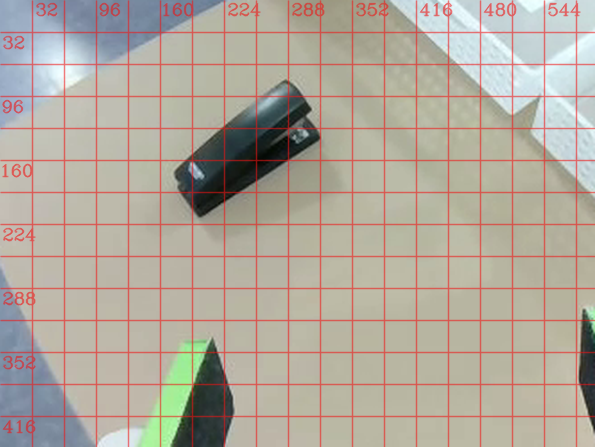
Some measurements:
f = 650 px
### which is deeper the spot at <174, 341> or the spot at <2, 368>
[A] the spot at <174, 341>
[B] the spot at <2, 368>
[B] the spot at <2, 368>

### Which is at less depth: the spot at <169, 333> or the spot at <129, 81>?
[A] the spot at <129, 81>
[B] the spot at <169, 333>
[B] the spot at <169, 333>

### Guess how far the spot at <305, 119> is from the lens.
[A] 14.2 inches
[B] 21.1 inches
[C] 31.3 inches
[B] 21.1 inches

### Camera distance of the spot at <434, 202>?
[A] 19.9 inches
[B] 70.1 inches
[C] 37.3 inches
[A] 19.9 inches

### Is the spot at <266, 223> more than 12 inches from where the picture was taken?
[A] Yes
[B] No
[A] Yes

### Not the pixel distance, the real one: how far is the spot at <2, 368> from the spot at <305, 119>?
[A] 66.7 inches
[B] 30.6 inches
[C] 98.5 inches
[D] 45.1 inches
[D] 45.1 inches

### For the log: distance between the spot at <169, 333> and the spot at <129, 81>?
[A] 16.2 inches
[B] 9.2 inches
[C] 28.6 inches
[B] 9.2 inches

